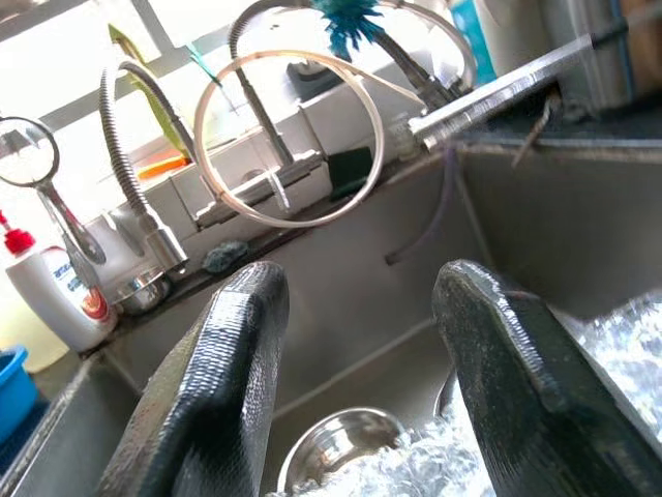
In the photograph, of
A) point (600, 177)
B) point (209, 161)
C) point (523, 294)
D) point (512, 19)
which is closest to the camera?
point (523, 294)

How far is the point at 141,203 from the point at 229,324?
308 mm

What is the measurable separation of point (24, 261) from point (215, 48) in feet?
1.14

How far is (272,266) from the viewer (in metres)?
0.09

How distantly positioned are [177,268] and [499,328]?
31.5 centimetres

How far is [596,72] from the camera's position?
36.1 cm

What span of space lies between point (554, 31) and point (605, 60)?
0.06m

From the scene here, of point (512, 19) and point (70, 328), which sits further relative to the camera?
point (70, 328)

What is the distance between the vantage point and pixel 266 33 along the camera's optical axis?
1.598 ft

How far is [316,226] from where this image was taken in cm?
53.4

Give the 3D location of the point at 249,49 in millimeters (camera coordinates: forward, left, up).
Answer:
(492, 105, 243)

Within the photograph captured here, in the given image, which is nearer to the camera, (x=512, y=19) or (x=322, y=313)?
(x=512, y=19)

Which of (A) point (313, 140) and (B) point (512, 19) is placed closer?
(B) point (512, 19)

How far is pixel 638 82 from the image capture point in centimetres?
35.2

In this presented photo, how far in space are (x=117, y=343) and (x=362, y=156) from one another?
0.40 m

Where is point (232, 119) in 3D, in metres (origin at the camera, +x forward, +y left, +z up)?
(0.542, 0.139, 0.173)

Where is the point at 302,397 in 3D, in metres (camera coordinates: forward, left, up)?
(0.590, 0.049, -0.212)

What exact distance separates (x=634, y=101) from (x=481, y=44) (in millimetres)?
189

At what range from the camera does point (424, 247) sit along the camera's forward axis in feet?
1.91

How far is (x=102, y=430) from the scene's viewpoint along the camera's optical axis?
17.03 inches

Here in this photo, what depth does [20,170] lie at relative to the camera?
503mm

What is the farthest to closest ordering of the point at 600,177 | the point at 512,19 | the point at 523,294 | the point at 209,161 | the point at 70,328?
the point at 209,161, the point at 70,328, the point at 512,19, the point at 600,177, the point at 523,294

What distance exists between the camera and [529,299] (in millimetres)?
72
